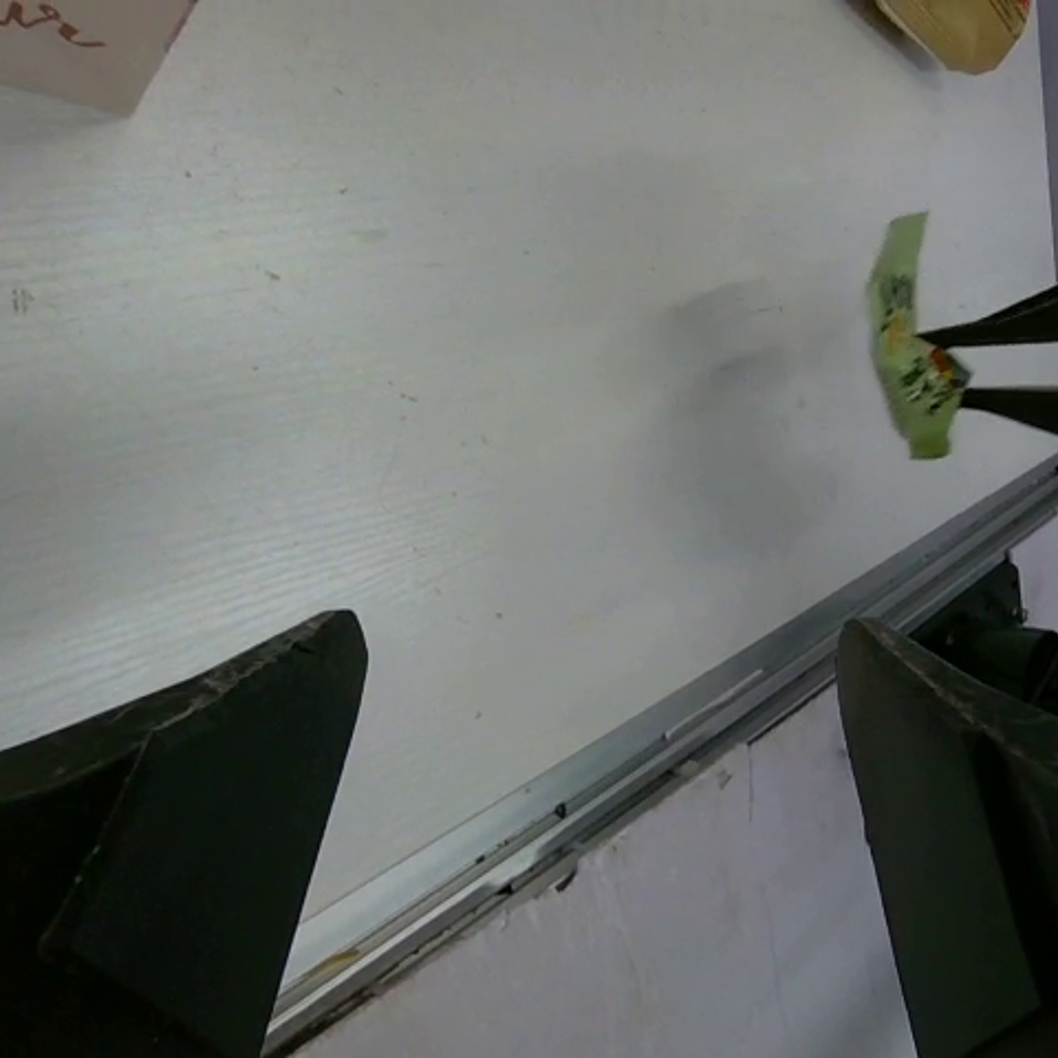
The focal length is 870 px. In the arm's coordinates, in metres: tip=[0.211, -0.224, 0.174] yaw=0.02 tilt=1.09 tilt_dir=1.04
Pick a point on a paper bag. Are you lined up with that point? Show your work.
Paper bag: at (93, 54)
Spot straight below the gripper: (245, 581)
Offset right in the image ≈ -0.046 m
Offset up in the image ≈ 0.130 m
Image right, in the arm's axes = (cos(yaw), sin(yaw)) = (cos(0.02), sin(0.02)) = (1.000, 0.020)
Image up, in the arm's axes = (-sin(yaw), cos(yaw)) = (-0.020, 1.000)
Move = offset right * image right + offset up * image up = -0.046 * (1.000, 0.020) + 0.130 * (-0.020, 1.000) = (-0.049, 0.129) m
Target = tip + move = (0.211, -0.224) + (-0.049, 0.129) = (0.162, -0.095) m
Length of the move = sqrt((-0.049)^2 + 0.129^2) = 0.138 m
Lined up (within 0.02 m)? 0.138 >= 0.02, so no
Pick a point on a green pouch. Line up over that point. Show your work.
Green pouch: at (924, 380)
Spot straight below the gripper: (245, 581)
Offset right in the image ≈ 0.222 m
Offset up in the image ≈ 0.073 m
Image right, in the arm's axes = (cos(yaw), sin(yaw)) = (cos(0.02), sin(0.02)) = (1.000, 0.020)
Image up, in the arm's axes = (-sin(yaw), cos(yaw)) = (-0.020, 1.000)
Move = offset right * image right + offset up * image up = 0.222 * (1.000, 0.020) + 0.073 * (-0.020, 1.000) = (0.221, 0.077) m
Target = tip + move = (0.211, -0.224) + (0.221, 0.077) = (0.432, -0.147) m
Length of the move = sqrt(0.221^2 + 0.077^2) = 0.234 m
Already lined up (within 0.02 m)? 0.234 >= 0.02, so no
